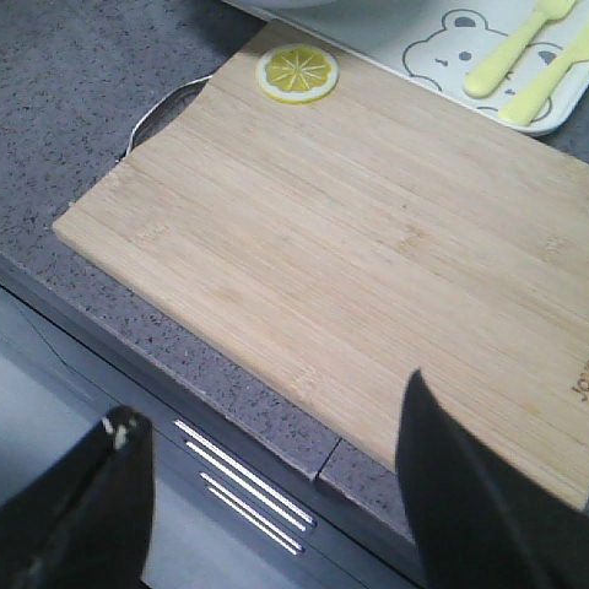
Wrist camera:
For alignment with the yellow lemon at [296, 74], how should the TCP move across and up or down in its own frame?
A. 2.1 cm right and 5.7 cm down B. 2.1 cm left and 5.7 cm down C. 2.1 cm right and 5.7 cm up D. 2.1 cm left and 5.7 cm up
C.

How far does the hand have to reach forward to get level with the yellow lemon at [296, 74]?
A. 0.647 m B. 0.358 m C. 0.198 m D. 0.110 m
B.

